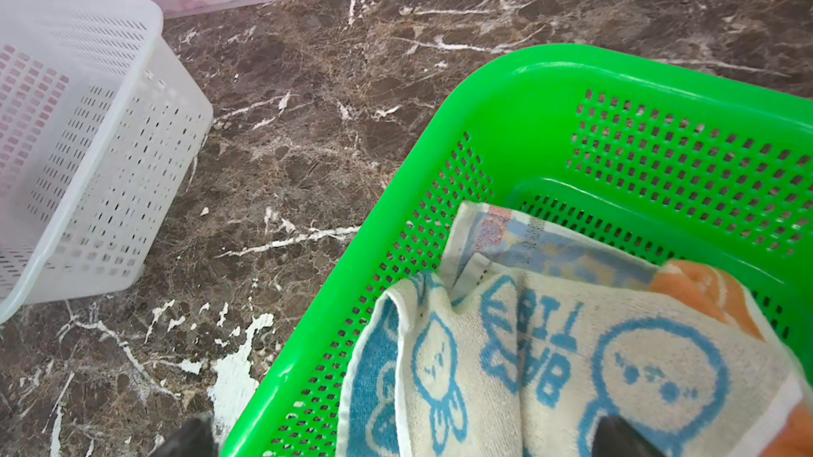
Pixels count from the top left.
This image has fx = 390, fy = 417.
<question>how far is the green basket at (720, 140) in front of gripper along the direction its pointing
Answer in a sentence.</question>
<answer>Projected onto the approach axis, the distance from the fingertips to the green basket at (720, 140) comes to 5.0 inches.</answer>
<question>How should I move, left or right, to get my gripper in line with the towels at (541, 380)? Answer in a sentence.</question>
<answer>The side of the gripper that the towels at (541, 380) is on is the right.</answer>
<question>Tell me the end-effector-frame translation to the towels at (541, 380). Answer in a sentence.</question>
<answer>The fingertips will meet the towels at (541, 380) after a gripper-frame move of 2.6 inches right, 2.3 inches down and 2.7 inches forward.</answer>
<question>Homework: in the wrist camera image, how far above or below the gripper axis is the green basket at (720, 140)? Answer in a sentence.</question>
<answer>The TCP, moving up or down in the tool frame to center on the green basket at (720, 140), needs to go 1.3 inches up.</answer>
